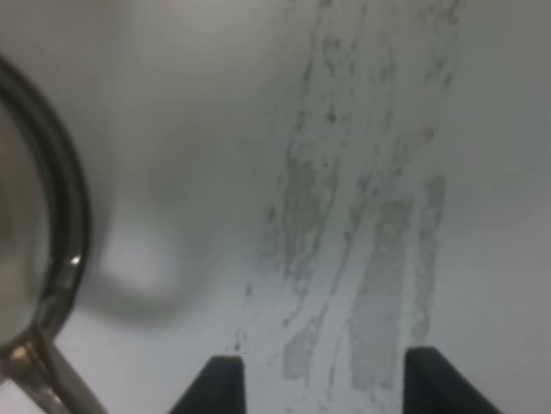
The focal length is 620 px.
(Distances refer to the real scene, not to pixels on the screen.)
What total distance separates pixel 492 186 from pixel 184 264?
0.087 m

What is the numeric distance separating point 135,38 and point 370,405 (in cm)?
11.6

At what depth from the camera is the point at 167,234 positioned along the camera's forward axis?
16.1cm

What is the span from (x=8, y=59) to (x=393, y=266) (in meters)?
0.109

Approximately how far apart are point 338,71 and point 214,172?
41 millimetres

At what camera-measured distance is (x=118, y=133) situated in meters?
0.156

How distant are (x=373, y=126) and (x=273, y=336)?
62mm

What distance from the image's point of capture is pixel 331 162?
0.543 ft

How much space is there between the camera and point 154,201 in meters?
0.159

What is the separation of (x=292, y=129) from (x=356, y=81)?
0.068ft

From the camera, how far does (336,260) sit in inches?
6.67

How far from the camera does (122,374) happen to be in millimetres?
164

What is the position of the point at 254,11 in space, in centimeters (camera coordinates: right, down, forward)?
(-0.5, -4.8, 15.7)

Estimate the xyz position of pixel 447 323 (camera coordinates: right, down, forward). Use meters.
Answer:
(0.049, 0.033, 0.177)

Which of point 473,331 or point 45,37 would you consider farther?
point 473,331

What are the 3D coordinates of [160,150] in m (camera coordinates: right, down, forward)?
(-0.029, -0.014, 0.158)

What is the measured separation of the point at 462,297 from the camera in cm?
17.7

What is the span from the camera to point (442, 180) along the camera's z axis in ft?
0.563

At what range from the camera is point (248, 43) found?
0.518 feet
